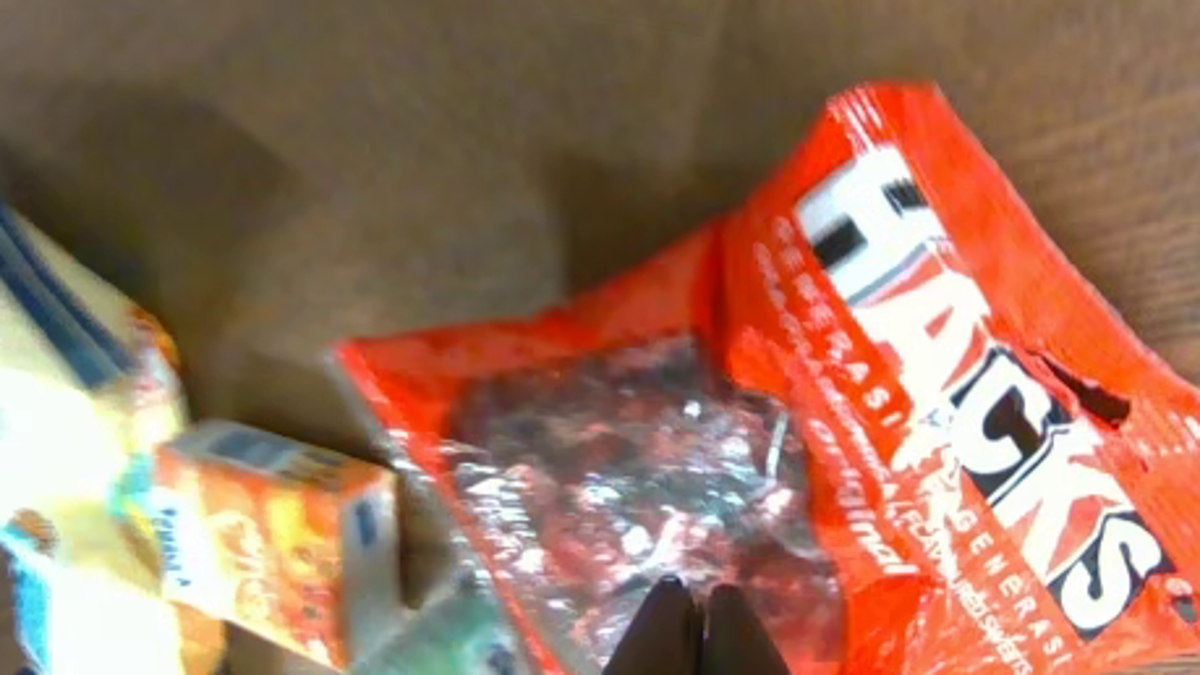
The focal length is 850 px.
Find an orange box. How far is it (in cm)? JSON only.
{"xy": [273, 508], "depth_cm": 22.7}
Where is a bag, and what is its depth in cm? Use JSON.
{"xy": [848, 417], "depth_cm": 13.3}
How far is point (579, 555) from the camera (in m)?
0.151
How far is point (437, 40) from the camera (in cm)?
19.8
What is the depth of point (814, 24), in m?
0.158
